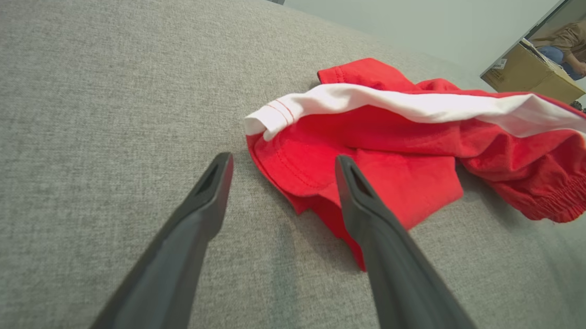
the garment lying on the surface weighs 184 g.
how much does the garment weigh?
it weighs 184 g.
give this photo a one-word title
laundry
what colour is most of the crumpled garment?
it's mostly red.
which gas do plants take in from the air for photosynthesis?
plants take in carbon dioxide.
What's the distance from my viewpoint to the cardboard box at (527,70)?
93.3 cm
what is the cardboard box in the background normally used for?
it's normally used for storing or carrying things.
